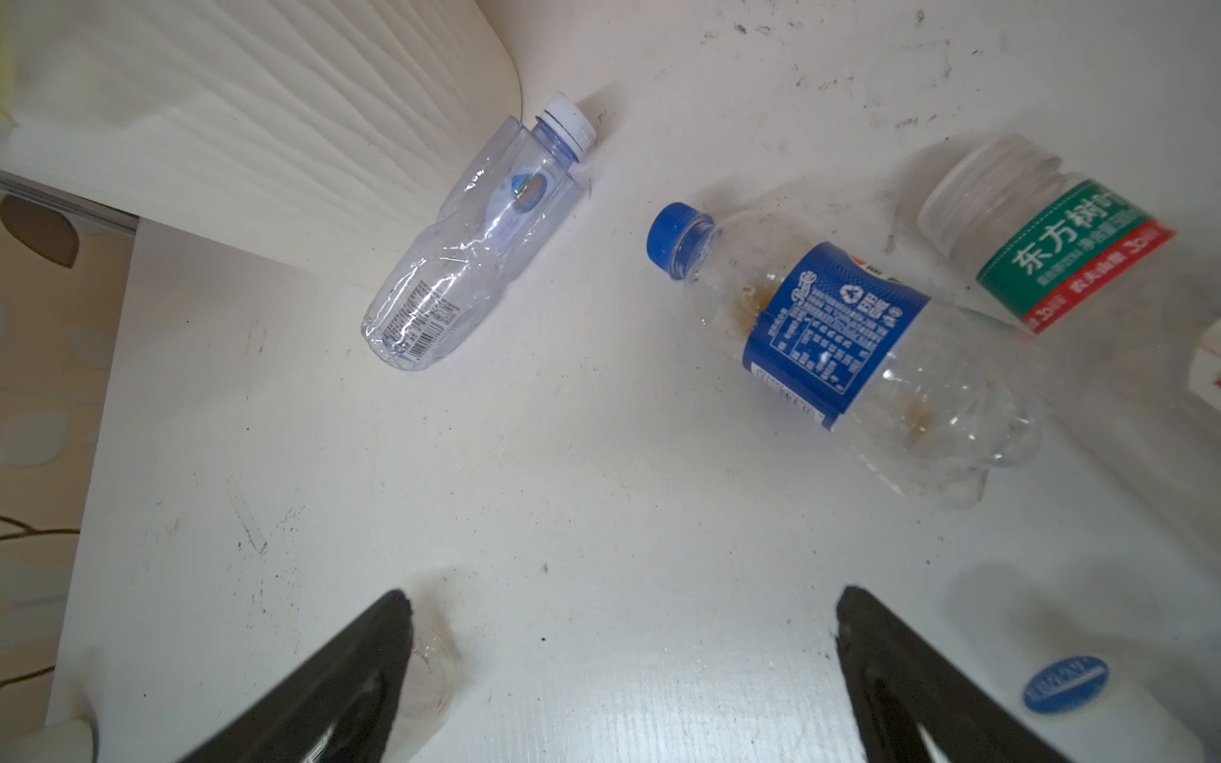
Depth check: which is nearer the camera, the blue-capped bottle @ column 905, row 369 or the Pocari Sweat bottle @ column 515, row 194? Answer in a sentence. Measured from the camera, the closer of the blue-capped bottle @ column 905, row 369 and the Pocari Sweat bottle @ column 515, row 194 is the blue-capped bottle.
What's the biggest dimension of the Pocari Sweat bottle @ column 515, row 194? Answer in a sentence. The longest visible dimension of the Pocari Sweat bottle @ column 515, row 194 is 7.1 inches.
